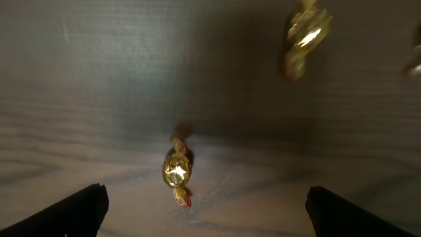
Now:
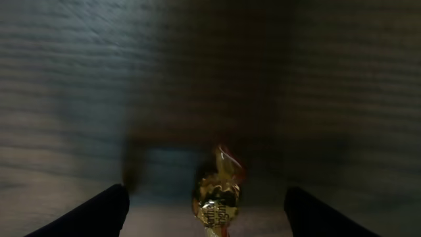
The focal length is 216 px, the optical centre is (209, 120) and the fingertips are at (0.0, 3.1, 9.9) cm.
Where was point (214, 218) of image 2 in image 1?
[174, 180]
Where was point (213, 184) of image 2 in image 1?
[173, 159]
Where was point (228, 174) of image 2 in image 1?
[180, 152]
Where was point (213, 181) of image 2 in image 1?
[173, 158]
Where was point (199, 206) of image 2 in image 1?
[166, 172]
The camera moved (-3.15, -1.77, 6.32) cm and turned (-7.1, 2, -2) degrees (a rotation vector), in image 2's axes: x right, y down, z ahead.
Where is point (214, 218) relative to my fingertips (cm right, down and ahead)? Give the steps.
Same point in image 1: (174, 180)
Lens distortion: small
Corrected for the turn = (174, 180) rotated by (7.1, -2, 2) degrees = (166, 151)
Shift in y = 151 - 218 = -67 px
Pixels from centre = 151 - 120 = 31 px
Depth = (focal length * move down - pixels from centre * move ahead) / shift = (216 * (-1.77) - 31 * 6.32) / (-67) = (-382.32 - 195.92) / (-67) = -578.24 / (-67) = 8.6 cm
Right of the camera = (x - centre x) * depth / focal length = (214 - 209) * 8.6 / 216 = 0.2 cm
Down from the camera = (y - centre y) * depth / focal length = (218 - 120) * 8.6 / 216 = 3.9 cm
Offset = (right, down, depth) - fingertips = (0.2, 3.9, 8.6) - (0.0, 3.1, 9.9) = (0.2, 0.8, -1.3) cm
Would the fingertips close on that exact spot? yes
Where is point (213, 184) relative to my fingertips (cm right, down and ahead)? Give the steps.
Same point in image 1: (173, 159)
Lens distortion: small
Corrected for the turn = (173, 159) rotated by (7.1, -2, 2) degrees = (165, 131)
Shift in y = 131 - 184 = -53 px
Pixels from centre = 131 - 120 = 11 px
Depth = (focal length * move down - pixels from centre * move ahead) / shift = (216 * (-1.77) - 11 * 6.32) / (-53) = (-382.32 - 69.52) / (-53) = -451.84 / (-53) = 8.5 cm
Right of the camera = (x - centre x) * depth / focal length = (213 - 209) * 8.5 / 216 = 0.2 cm
Down from the camera = (y - centre y) * depth / focal length = (184 - 120) * 8.5 / 216 = 2.5 cm
Offset = (right, down, depth) - fingertips = (0.2, 2.5, 8.5) - (0.0, 3.1, 9.9) = (0.2, -0.6, -1.4) cm
Would the fingertips close on that exact spot? maybe
